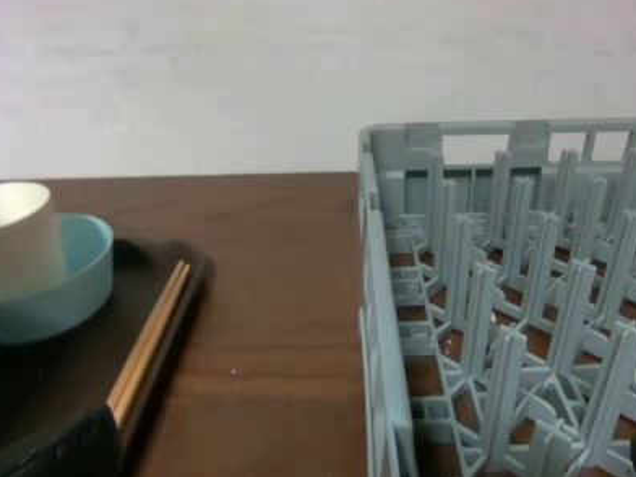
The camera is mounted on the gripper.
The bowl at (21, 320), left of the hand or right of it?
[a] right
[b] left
b
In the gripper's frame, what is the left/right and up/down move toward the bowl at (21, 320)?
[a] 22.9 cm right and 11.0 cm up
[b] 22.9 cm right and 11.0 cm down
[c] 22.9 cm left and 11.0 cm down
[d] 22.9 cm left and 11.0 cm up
c
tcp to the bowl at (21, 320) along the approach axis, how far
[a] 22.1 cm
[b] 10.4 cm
a
